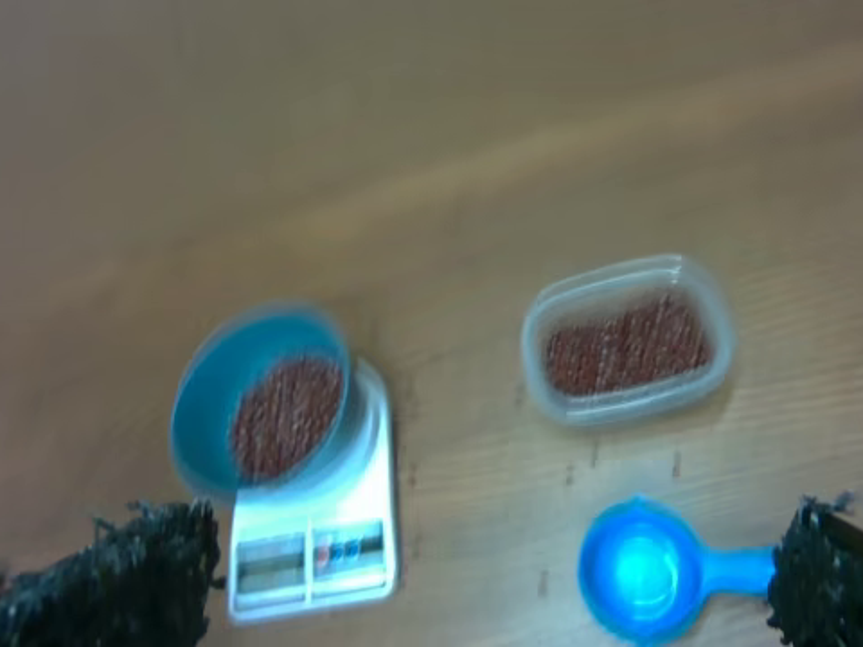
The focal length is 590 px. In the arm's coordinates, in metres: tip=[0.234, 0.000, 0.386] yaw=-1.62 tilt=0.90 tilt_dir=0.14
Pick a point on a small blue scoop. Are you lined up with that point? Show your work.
Small blue scoop: pixel (649, 574)
Where the gripper would land if lowered vertically: (624, 587)
Error right in the picture: about 0.020 m
Error up in the picture: about 0.009 m
Picture right, in the arm's axes = (cos(yaw), sin(yaw)) = (cos(-1.62), sin(-1.62)) = (-0.049, -0.999)
Picture up, in the arm's axes = (-sin(yaw), cos(yaw)) = (0.999, -0.049)
Move = error right * picture right + error up * picture up = 0.020 * (-0.049, -0.999) + 0.009 * (0.999, -0.049) = (0.008, -0.020) m
New position = tip + move = (0.234, 0.000) + (0.008, -0.020) = (0.242, -0.020) m
Distance to move = sqrt(0.008^2 + (-0.020)^2) = 0.022 m
Lined up (within 0.02 m)? 0.022 >= 0.02, so no
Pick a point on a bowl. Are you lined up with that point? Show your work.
Bowl: pixel (590, 295)
Where the gripper would land if lowered vertically: (624, 587)
Error right in the picture: about -0.010 m
Error up in the picture: about 0.231 m
Picture right, in the arm's axes = (cos(yaw), sin(yaw)) = (cos(-1.62), sin(-1.62)) = (-0.049, -0.999)
Picture up, in the arm's axes = (-sin(yaw), cos(yaw)) = (0.999, -0.049)
Move = error right * picture right + error up * picture up = -0.010 * (-0.049, -0.999) + 0.231 * (0.999, -0.049) = (0.231, -0.001) m
New position = tip + move = (0.234, 0.000) + (0.231, -0.001) = (0.465, -0.001) m
Distance to move = sqrt(0.231^2 + (-0.001)^2) = 0.231 m
Lined up (within 0.02 m)? 0.231 >= 0.02, so no
